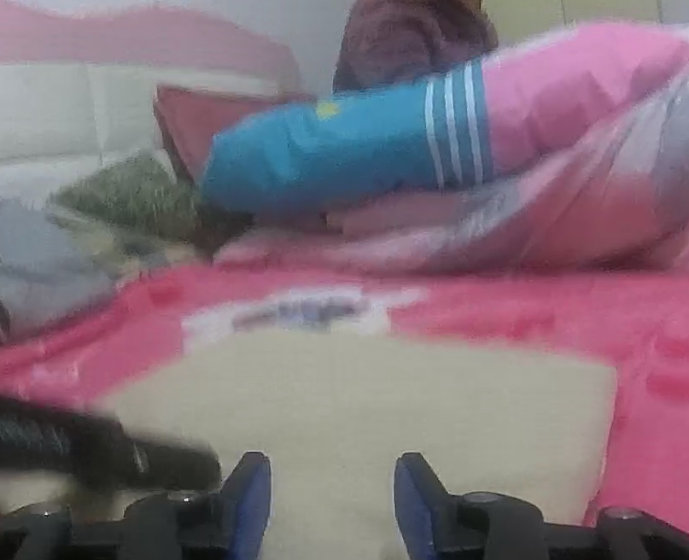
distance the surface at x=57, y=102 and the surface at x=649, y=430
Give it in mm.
1165 mm
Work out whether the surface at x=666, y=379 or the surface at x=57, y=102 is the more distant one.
the surface at x=57, y=102
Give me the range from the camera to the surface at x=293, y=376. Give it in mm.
312 mm
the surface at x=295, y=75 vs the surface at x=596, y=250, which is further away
the surface at x=295, y=75
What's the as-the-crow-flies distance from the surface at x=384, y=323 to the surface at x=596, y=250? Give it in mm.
299 mm
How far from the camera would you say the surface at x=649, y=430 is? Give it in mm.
310 mm
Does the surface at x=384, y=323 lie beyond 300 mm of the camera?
yes
